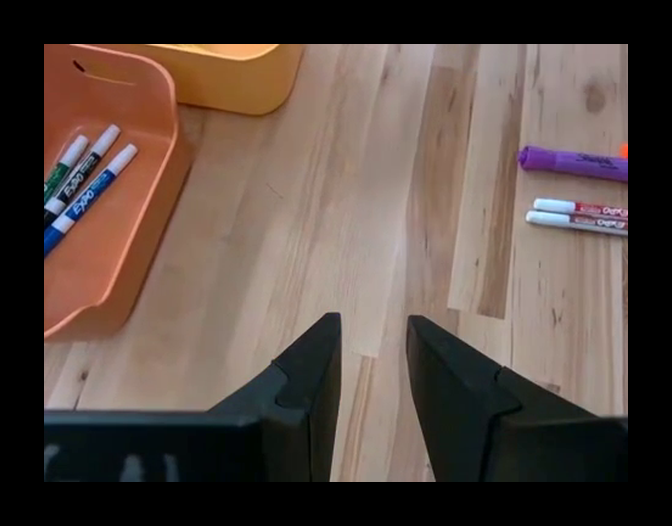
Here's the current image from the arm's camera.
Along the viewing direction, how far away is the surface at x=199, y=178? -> Approximately 337 millimetres.
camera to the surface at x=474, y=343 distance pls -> Approximately 286 millimetres.
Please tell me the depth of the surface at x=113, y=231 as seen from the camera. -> Approximately 317 millimetres.
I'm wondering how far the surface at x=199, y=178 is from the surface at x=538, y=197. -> Approximately 286 millimetres.
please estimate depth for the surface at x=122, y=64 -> Approximately 284 millimetres.
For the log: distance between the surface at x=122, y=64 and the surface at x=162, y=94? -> Approximately 32 millimetres.
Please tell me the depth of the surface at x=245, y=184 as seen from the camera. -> Approximately 334 millimetres.
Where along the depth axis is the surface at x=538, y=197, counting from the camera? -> Approximately 324 millimetres.
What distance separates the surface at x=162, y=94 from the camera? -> Approximately 293 millimetres.
